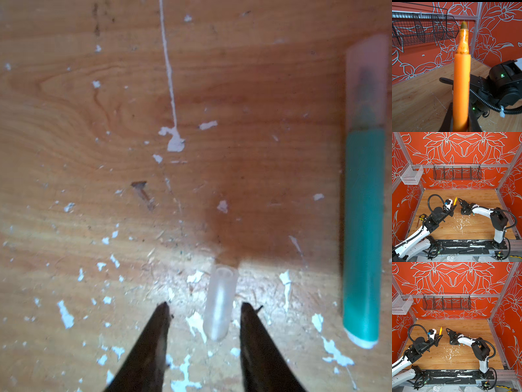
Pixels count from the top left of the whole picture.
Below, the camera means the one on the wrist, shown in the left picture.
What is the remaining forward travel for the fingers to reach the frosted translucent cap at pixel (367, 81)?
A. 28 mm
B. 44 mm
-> B.
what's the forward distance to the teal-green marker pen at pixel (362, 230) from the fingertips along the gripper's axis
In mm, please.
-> 21 mm.
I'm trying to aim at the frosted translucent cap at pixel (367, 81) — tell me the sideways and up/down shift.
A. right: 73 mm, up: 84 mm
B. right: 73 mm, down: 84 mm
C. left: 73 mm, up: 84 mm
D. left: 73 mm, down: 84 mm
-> A.
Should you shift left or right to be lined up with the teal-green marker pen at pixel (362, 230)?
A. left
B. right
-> B.
